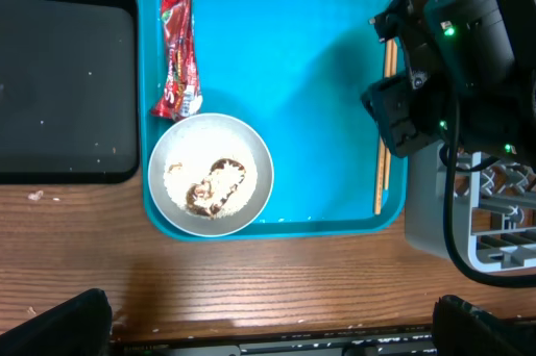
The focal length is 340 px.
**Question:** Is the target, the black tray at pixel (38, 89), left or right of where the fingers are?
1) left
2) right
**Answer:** 1

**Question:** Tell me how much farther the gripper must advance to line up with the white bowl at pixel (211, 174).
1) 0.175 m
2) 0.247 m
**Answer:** 2

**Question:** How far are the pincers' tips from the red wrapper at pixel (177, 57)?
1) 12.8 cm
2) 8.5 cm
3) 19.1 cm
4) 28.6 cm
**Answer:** 4

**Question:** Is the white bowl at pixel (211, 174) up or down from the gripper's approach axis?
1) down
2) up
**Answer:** 1

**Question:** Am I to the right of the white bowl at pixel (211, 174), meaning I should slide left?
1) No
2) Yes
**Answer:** 2

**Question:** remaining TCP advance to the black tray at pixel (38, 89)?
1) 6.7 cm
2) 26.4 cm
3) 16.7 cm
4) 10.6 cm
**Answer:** 2

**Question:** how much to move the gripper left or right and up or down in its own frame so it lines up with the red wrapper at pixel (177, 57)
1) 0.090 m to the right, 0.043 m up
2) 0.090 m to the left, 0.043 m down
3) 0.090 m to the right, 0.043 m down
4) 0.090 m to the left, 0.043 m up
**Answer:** 4

